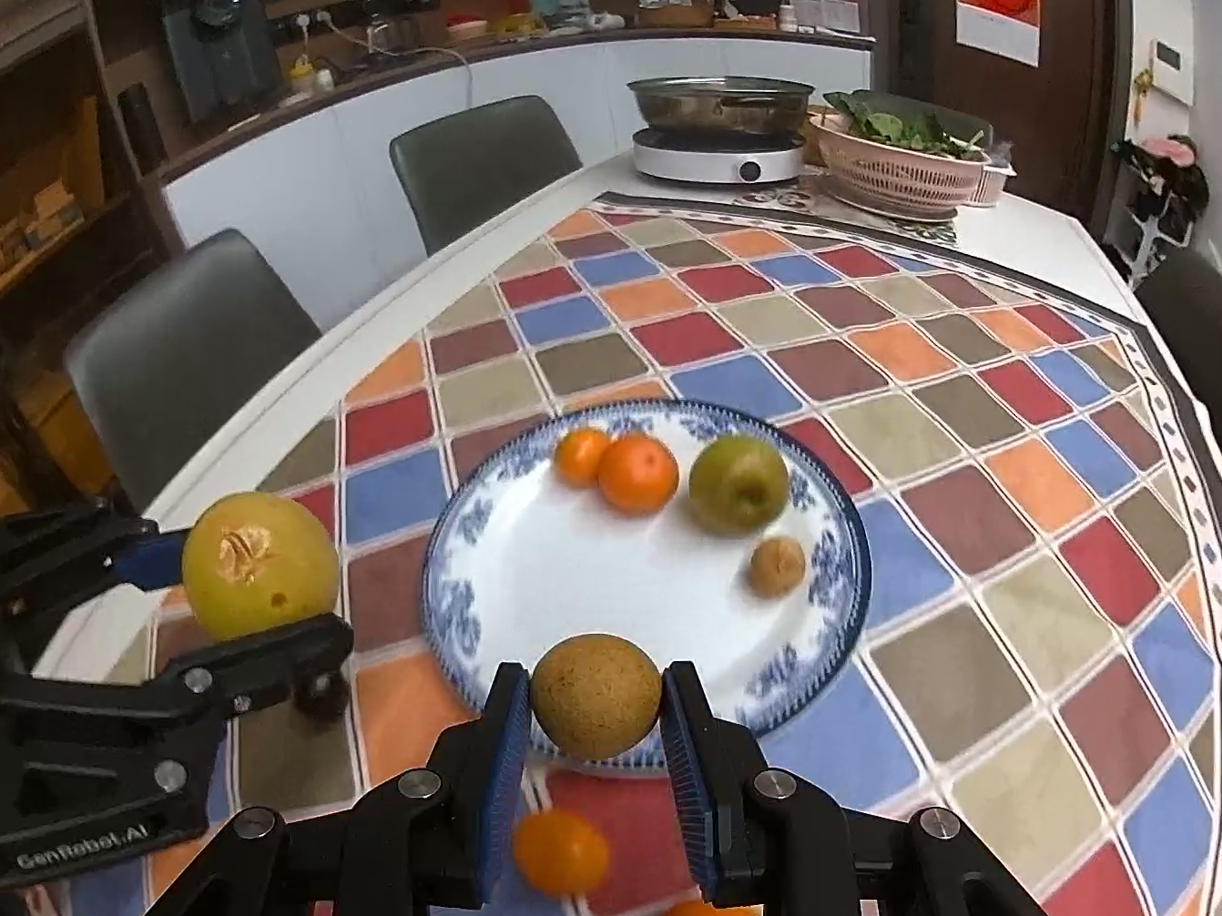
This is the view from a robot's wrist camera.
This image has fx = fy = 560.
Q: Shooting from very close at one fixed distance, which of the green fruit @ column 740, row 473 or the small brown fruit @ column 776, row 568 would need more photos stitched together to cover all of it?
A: The green fruit.
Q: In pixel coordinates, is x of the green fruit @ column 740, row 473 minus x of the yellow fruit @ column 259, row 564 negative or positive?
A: Positive.
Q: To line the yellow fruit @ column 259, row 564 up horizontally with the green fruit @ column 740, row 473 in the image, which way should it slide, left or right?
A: Right.
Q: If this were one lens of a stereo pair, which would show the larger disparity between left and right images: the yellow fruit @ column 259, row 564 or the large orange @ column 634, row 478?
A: The yellow fruit.
